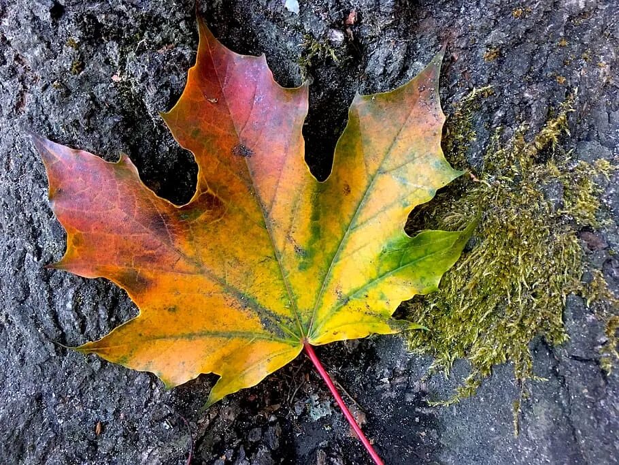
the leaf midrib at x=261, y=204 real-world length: 10.0 cm
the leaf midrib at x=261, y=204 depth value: 19.1 cm
